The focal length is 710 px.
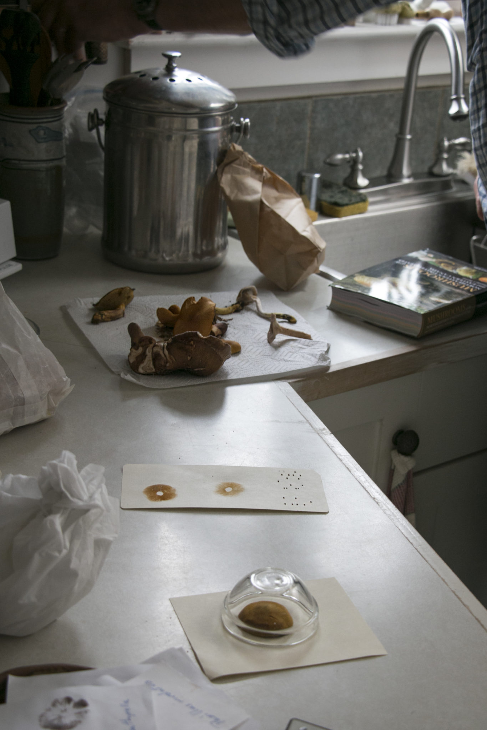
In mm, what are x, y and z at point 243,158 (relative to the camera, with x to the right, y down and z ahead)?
(-1, -349, 1192)

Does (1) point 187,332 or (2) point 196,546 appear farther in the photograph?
(1) point 187,332

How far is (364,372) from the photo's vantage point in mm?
985

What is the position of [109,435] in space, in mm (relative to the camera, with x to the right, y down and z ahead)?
(-149, 78, 785)

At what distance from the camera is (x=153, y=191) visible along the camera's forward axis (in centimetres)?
117

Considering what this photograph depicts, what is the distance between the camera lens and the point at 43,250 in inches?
50.0

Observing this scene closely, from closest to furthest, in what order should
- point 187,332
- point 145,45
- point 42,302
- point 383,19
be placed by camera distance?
point 187,332 → point 42,302 → point 145,45 → point 383,19

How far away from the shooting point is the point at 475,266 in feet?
4.02

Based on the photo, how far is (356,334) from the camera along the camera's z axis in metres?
1.06

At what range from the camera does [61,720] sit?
42 centimetres

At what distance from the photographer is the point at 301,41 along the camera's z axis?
1.13 metres

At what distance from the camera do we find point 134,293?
1155 millimetres

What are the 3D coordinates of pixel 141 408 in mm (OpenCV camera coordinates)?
(-121, 52, 844)

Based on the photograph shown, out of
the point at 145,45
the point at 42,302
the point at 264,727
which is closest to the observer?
the point at 264,727

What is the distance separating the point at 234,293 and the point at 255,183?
0.63 ft

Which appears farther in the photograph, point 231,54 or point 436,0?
point 436,0

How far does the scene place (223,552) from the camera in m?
0.63

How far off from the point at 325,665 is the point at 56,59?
3.47 ft

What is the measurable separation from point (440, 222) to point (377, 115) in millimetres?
337

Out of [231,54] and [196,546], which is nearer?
[196,546]

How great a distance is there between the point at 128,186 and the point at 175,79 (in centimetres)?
19

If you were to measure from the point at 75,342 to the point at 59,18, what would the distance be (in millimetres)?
628

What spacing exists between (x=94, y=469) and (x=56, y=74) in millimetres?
863
